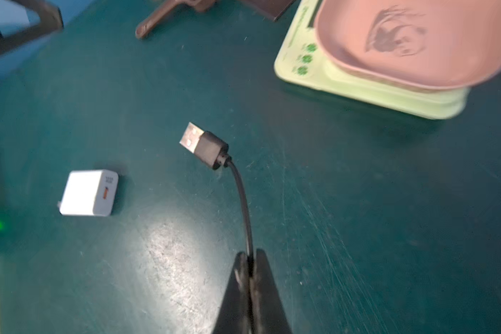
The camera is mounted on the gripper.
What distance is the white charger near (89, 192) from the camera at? Approx. 29.2 centimeters.
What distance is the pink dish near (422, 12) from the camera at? Approx. 23.9 centimeters.
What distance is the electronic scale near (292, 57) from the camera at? Approx. 29.1 centimeters.
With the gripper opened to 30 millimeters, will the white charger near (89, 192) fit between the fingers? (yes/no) No.
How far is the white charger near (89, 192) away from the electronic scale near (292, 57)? Approx. 28.9 centimeters.
